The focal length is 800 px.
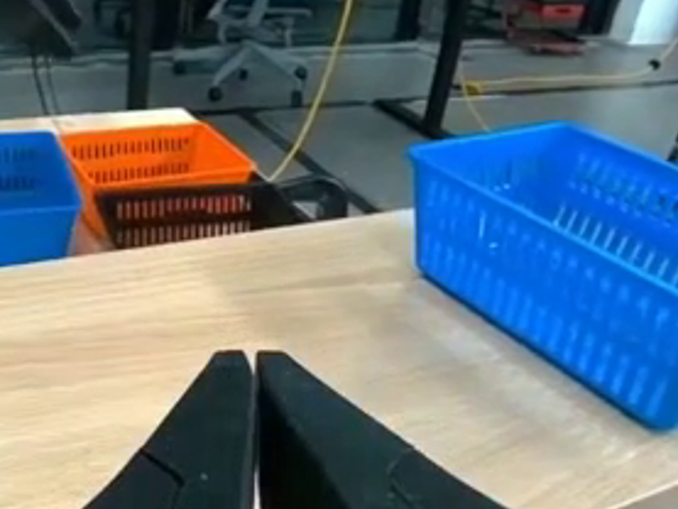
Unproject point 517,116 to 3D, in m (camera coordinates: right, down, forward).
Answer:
(0.812, -0.652, 3.955)

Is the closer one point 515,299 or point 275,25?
point 515,299

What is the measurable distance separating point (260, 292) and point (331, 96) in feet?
11.538

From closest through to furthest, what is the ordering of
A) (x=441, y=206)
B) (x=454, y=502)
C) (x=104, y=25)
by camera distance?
(x=454, y=502) < (x=441, y=206) < (x=104, y=25)

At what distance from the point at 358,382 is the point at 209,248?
0.366 feet

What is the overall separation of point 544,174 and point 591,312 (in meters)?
0.125

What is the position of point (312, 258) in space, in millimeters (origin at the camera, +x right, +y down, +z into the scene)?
(-14, 2, 386)

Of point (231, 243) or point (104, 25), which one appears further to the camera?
point (104, 25)

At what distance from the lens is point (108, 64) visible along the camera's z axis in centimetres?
362.9

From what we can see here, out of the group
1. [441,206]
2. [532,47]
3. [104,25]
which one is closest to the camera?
[441,206]

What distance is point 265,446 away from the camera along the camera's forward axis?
0.287ft

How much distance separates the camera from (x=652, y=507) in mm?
290

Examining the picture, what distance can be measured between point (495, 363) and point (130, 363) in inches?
5.73

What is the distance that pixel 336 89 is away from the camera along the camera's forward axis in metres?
3.912

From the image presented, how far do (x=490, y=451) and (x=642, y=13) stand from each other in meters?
5.663

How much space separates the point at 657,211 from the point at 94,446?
289 mm

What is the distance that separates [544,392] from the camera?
32.2 cm

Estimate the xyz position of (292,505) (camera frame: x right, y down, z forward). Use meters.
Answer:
(-0.005, 0.026, 0.083)

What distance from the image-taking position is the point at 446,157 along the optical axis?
38.5 cm

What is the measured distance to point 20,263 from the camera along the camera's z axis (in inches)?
22.69

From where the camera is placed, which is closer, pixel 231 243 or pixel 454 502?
pixel 454 502

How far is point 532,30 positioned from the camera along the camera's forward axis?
5.429 metres

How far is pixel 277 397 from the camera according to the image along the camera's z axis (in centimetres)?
8.9
